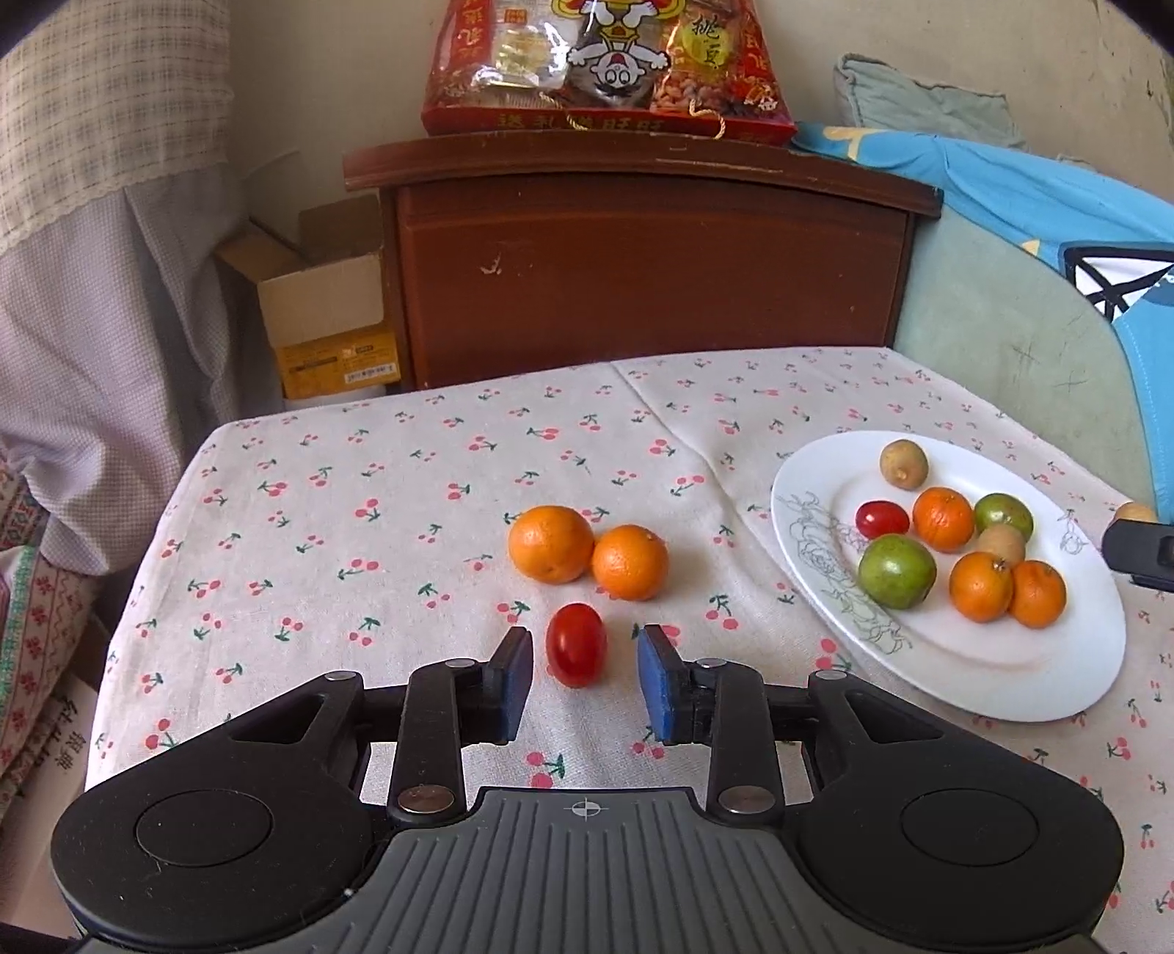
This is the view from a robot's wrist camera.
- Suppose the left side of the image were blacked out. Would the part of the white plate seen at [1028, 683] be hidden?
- No
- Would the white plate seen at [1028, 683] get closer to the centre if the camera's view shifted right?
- Yes
